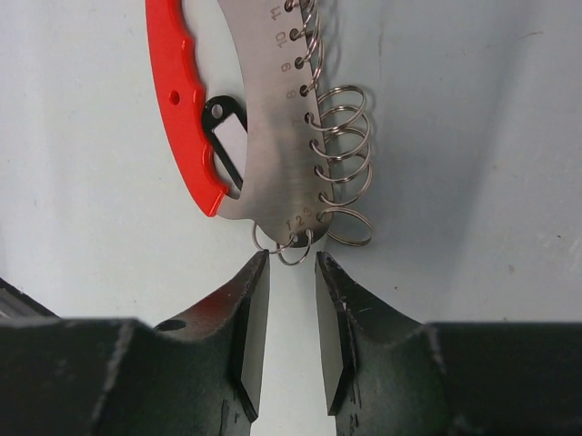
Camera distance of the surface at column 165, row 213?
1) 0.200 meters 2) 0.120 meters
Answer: 1
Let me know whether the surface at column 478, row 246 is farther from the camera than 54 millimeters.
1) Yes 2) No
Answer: 1
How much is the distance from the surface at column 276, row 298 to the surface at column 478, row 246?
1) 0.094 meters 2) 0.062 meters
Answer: 1
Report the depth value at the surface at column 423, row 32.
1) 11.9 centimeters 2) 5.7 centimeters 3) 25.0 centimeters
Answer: 1
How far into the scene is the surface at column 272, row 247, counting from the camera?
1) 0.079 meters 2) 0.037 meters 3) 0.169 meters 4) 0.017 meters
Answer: 3
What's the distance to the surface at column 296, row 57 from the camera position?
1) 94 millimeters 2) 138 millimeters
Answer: 2
